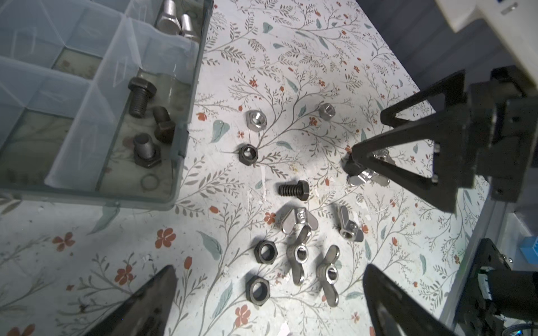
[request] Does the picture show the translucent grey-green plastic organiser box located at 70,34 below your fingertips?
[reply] No.
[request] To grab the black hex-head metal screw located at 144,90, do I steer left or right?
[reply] Left!
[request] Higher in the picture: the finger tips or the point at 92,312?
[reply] The finger tips are higher in the picture.
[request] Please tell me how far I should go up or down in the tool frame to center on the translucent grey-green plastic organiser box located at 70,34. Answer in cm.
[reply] The TCP, moving up or down in the gripper's frame to center on the translucent grey-green plastic organiser box located at 70,34, needs to go 11.4 centimeters up.
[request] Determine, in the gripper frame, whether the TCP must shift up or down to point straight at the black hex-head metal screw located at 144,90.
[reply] In the end effector's frame, the vertical direction toward the black hex-head metal screw located at 144,90 is up.
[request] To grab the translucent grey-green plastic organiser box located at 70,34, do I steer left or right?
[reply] Left!
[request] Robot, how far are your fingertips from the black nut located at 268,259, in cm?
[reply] About 10.4 centimeters from the black nut located at 268,259.
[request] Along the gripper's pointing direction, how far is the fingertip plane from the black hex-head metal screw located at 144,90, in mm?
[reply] 142 millimeters from the fingertips.
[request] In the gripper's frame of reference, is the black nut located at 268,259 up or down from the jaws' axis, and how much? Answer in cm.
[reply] The gripper's vertical error to the black nut located at 268,259, expressed in its own frame, is 7.6 centimeters down.
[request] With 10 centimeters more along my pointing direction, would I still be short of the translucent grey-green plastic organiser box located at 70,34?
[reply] yes
